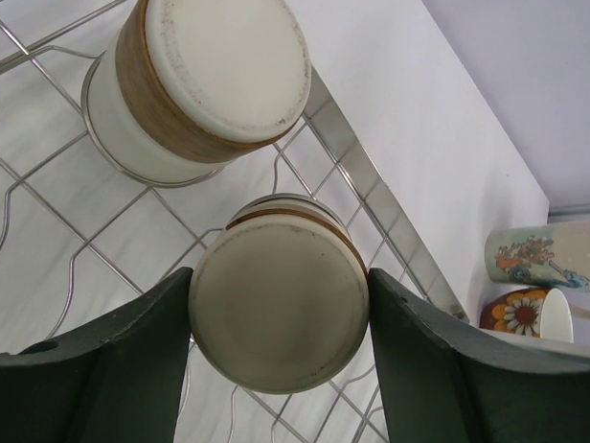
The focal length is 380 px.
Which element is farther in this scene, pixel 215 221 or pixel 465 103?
pixel 465 103

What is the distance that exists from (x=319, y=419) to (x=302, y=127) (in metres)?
0.24

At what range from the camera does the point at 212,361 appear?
128 millimetres

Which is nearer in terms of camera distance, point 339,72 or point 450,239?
point 339,72

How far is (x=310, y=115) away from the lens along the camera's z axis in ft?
0.88

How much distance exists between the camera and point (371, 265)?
1.126 ft

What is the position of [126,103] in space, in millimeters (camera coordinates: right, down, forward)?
(-63, -44, 140)

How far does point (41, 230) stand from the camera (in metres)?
0.20

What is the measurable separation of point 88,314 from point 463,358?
20.9cm

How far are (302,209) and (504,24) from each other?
48.0 centimetres

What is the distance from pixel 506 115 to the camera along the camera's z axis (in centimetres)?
57.6

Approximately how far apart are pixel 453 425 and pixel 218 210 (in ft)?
0.72

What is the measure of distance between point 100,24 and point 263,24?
15.1 cm

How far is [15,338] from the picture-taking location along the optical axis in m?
0.19

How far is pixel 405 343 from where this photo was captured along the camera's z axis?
0.10 m

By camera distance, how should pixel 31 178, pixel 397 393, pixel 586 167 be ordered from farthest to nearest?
pixel 586 167, pixel 31 178, pixel 397 393

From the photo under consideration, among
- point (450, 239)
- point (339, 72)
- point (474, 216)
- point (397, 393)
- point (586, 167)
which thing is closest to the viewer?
point (397, 393)

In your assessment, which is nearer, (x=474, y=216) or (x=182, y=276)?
(x=182, y=276)

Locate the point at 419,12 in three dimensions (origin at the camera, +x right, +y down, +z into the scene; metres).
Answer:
(0.153, -0.257, 0.462)

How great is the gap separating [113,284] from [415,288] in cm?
24.5

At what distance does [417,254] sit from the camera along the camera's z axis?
1.009 feet

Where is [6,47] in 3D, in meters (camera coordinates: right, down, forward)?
(-0.155, -0.093, 0.199)

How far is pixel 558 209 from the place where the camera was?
70.7 cm
